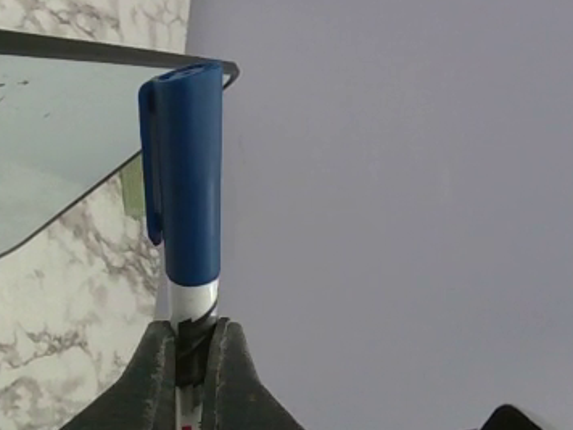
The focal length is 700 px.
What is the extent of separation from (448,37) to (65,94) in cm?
64.5

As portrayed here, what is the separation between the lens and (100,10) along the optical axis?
0.644 meters

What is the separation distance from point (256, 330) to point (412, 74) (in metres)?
0.344

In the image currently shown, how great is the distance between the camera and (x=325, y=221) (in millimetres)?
807

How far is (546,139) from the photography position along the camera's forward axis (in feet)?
2.547

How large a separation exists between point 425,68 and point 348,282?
10.29 inches

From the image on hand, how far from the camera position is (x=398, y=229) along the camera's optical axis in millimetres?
789

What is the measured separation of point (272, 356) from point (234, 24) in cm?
41.4

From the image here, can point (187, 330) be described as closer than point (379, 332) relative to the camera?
Yes

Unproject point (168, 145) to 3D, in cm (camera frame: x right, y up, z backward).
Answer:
(-2.1, 1.2, -12.0)

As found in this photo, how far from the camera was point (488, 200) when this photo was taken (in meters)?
0.775

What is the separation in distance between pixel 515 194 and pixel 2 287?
0.535 m

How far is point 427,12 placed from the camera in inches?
32.89

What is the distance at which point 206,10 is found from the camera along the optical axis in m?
0.898

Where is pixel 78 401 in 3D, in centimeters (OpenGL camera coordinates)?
(-19.1, -17.1, -61.7)

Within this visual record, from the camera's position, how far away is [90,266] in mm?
639

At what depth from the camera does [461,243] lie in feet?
2.531

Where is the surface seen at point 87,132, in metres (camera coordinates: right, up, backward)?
(-0.094, 0.038, -0.323)

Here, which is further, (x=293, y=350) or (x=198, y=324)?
(x=293, y=350)

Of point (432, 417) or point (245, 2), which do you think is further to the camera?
point (245, 2)

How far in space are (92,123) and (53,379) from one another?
1.117ft

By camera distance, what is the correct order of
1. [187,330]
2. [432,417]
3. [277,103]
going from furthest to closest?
[277,103] → [432,417] → [187,330]

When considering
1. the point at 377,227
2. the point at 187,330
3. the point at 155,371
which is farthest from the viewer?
the point at 377,227
